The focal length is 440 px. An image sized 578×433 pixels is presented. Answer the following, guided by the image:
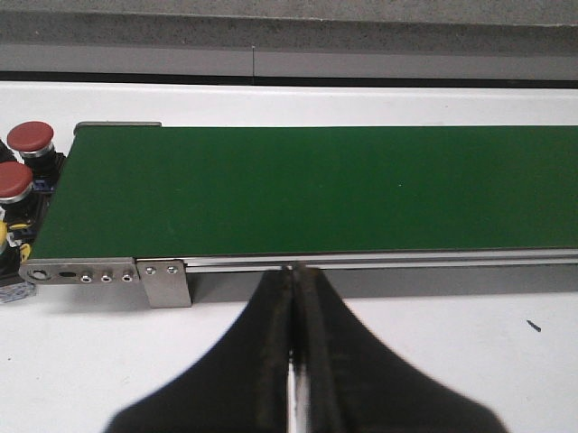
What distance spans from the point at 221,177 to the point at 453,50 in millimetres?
366

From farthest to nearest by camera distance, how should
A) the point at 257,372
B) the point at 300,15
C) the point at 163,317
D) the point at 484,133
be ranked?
1. the point at 300,15
2. the point at 484,133
3. the point at 163,317
4. the point at 257,372

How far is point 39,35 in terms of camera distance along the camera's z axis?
0.522m

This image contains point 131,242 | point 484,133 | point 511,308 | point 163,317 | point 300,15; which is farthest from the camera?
point 300,15

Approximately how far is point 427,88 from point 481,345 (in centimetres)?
36.3

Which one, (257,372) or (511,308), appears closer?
(257,372)

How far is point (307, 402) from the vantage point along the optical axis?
8.2 centimetres

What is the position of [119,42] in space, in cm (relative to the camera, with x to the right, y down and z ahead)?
(-20.4, -18.5, 53.5)

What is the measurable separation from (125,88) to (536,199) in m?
0.479

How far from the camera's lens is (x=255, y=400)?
0.062 metres

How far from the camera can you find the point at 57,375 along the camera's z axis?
13.05 inches

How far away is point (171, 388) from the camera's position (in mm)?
65

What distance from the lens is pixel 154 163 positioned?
1.275 feet

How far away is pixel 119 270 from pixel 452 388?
0.858 ft

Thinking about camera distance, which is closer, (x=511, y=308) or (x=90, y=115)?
(x=511, y=308)

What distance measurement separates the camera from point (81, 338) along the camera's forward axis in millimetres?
351

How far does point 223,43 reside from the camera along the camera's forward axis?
544mm

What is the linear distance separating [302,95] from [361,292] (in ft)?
0.961

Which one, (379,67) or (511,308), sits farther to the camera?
(379,67)

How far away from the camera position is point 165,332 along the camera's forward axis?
14.11 inches

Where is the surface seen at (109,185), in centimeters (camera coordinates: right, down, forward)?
(-14.9, -0.9, 36.8)

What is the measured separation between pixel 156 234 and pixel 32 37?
34.7cm

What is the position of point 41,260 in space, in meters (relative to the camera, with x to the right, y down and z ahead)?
(-0.175, 0.045, 0.314)
